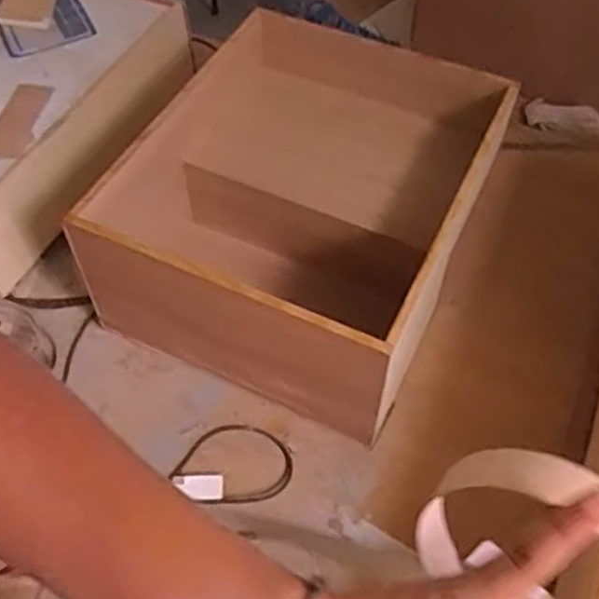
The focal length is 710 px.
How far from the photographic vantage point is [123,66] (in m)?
1.890

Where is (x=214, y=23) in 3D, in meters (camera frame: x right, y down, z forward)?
(-0.331, -1.075, 2.714)

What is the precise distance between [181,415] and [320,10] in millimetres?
1601

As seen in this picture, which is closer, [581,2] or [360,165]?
[360,165]

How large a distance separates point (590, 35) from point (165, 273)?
153.7 cm

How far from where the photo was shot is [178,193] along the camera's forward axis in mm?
1720

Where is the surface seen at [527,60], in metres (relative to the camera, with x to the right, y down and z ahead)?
(0.757, -0.794, 2.327)

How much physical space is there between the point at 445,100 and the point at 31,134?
0.990 metres

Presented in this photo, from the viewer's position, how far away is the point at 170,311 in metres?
1.585

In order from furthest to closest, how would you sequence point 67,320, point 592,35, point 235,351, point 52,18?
point 592,35 → point 52,18 → point 67,320 → point 235,351

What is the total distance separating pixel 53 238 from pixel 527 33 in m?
1.615

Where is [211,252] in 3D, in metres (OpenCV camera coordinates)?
(-0.220, -0.117, 1.774)

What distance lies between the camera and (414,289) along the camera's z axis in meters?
1.244

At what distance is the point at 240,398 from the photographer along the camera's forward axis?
1.518 metres

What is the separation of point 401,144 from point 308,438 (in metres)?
0.764

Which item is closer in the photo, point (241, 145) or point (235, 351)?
point (235, 351)

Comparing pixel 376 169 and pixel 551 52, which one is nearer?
pixel 376 169

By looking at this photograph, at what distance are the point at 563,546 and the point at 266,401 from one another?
4.189 ft

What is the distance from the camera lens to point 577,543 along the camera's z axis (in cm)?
25.3

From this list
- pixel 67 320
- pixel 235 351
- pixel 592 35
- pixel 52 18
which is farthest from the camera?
pixel 592 35

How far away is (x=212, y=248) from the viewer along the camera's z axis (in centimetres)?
177.3

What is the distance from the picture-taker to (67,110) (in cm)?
170.4

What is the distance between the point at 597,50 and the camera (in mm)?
2181
